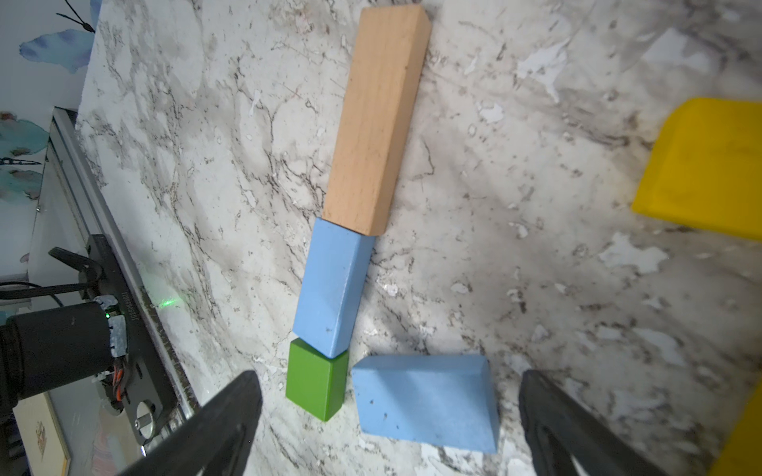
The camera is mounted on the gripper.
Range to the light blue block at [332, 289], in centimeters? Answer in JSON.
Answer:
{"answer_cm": 13.0}
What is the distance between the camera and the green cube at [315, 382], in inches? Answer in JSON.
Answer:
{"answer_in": 5.4}
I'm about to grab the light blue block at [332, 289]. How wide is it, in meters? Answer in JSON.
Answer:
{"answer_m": 0.032}
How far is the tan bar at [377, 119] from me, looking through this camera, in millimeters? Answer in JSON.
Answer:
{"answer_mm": 116}
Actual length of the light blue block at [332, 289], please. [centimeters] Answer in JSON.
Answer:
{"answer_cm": 6.0}
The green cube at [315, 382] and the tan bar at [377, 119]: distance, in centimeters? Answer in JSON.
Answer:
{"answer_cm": 12.3}
